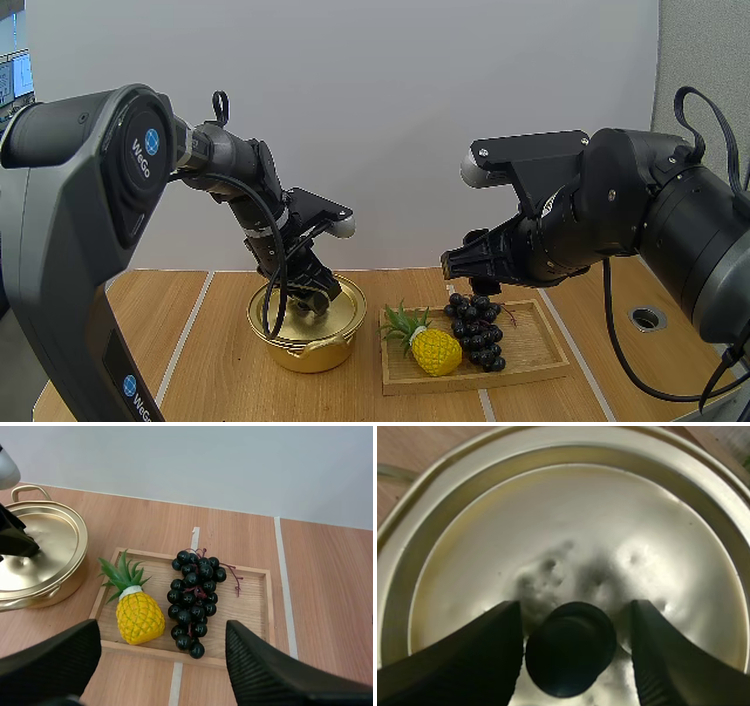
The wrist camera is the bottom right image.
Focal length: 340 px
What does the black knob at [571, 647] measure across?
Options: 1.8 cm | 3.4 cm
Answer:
3.4 cm
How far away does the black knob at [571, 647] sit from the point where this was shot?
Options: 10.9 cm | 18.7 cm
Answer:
10.9 cm
